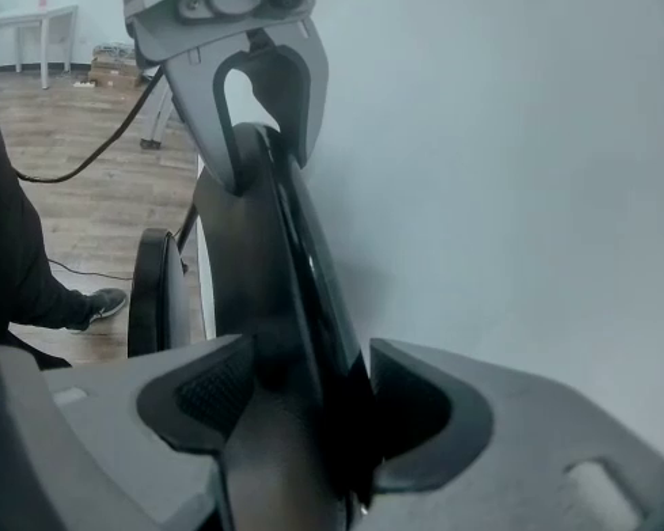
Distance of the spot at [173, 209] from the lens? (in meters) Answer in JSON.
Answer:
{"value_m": 1.023}
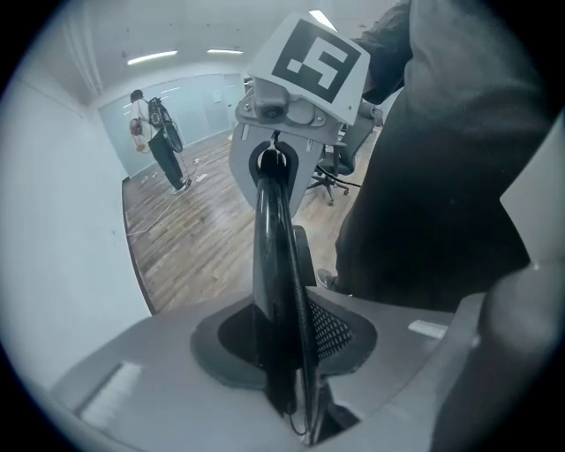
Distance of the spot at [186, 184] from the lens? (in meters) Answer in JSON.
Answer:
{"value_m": 1.977}
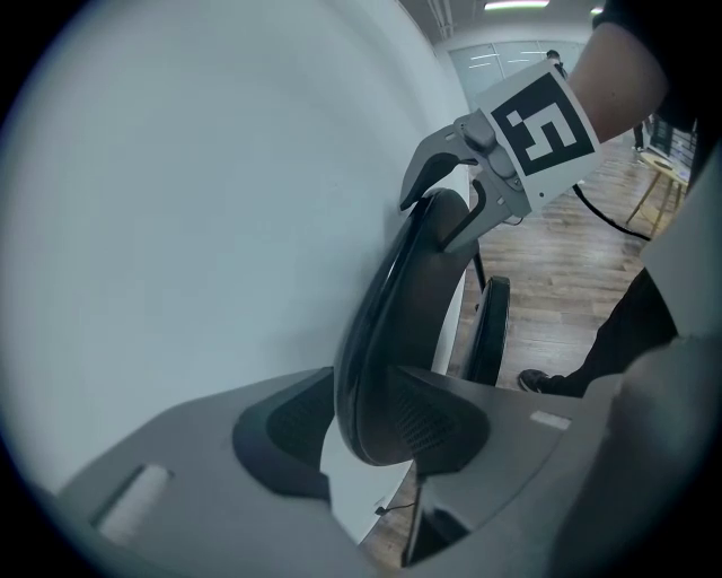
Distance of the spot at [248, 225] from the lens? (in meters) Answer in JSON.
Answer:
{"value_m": 0.086}
